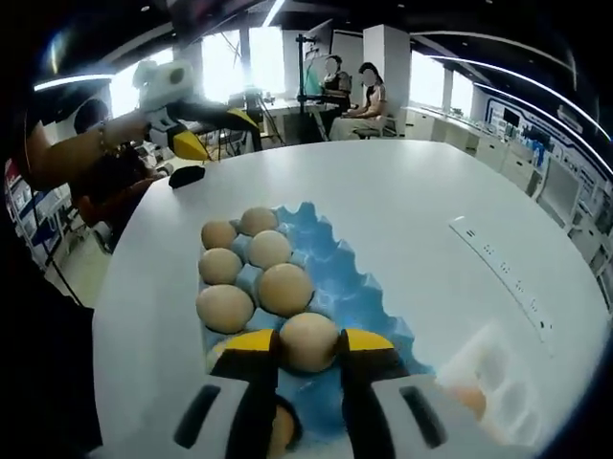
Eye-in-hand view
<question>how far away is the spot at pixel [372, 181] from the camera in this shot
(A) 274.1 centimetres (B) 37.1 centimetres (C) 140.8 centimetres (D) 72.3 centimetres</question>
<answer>(B)</answer>
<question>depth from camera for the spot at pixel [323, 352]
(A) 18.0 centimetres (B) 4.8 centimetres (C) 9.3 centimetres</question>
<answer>(C)</answer>
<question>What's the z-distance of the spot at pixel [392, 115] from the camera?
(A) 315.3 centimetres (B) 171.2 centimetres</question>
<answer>(B)</answer>
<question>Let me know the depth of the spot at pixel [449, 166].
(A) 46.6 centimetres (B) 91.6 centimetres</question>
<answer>(A)</answer>
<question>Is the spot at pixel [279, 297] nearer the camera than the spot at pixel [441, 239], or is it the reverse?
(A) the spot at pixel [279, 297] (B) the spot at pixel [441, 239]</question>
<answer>(A)</answer>
